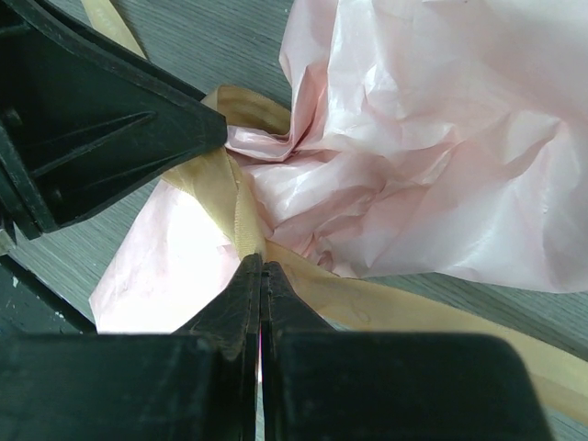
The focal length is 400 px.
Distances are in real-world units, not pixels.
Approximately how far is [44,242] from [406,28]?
302 millimetres

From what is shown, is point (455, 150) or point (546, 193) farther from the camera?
point (455, 150)

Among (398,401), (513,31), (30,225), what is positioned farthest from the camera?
(30,225)

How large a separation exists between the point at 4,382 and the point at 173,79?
6.22 inches

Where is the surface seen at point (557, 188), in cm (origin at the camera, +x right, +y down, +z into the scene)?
(7.0, -0.8, 11.0)

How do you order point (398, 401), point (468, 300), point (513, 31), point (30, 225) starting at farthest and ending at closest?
point (468, 300) → point (30, 225) → point (513, 31) → point (398, 401)

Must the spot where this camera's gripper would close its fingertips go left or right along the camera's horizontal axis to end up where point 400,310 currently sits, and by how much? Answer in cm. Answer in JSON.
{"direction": "right", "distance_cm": 5.7}

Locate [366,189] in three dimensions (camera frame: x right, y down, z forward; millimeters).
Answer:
(27, -12, 152)

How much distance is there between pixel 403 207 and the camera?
0.471 feet

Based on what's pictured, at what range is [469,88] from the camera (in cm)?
11.8

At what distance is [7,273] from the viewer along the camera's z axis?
1.062ft

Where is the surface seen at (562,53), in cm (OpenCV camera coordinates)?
(6.3, -3.9, 9.6)

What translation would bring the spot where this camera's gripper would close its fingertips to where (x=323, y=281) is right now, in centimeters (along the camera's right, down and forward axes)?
(2.4, 0.7, 0.9)

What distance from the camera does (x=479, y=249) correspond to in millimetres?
120

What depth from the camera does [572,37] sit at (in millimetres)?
92

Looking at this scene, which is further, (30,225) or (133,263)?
(133,263)

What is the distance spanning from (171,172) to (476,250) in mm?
123

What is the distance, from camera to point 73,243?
28.7cm

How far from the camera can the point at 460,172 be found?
0.130 metres

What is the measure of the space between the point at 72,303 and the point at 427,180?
283 mm

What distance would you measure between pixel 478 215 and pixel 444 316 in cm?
7.0

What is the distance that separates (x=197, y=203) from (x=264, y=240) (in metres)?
0.036

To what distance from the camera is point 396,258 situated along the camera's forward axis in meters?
0.135

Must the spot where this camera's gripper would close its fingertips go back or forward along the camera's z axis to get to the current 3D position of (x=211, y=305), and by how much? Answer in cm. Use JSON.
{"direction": "back", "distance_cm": 5.4}

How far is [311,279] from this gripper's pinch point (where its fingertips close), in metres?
0.022

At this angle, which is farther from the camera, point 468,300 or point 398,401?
point 468,300

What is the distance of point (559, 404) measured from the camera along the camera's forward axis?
0.175 m
